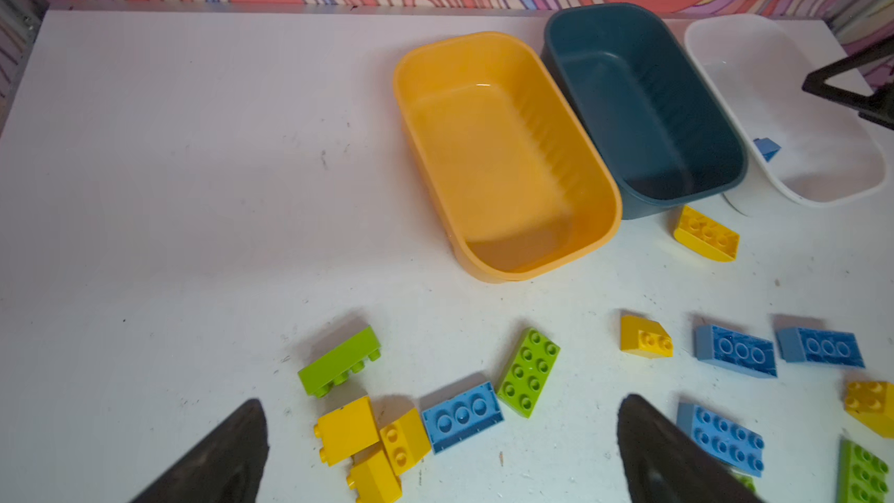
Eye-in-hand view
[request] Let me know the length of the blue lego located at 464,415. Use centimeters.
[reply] 6.5
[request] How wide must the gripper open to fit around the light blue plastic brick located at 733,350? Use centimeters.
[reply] 3.6
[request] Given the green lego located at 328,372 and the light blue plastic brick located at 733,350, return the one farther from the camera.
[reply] light blue plastic brick
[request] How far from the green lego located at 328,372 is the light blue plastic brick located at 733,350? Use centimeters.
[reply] 37.3
